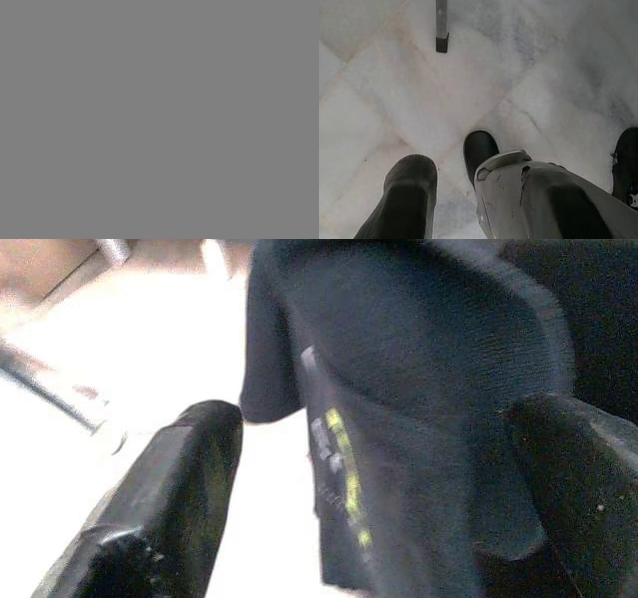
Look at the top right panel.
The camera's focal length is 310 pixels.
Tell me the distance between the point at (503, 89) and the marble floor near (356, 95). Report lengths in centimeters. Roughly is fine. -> 30 cm.
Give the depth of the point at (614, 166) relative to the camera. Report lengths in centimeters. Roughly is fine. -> 65 cm.
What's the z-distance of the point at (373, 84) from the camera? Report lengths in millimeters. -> 629 mm.
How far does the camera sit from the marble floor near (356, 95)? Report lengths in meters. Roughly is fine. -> 0.63 m.
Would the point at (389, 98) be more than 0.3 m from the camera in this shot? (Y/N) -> Y.
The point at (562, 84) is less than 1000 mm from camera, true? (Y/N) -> Y.
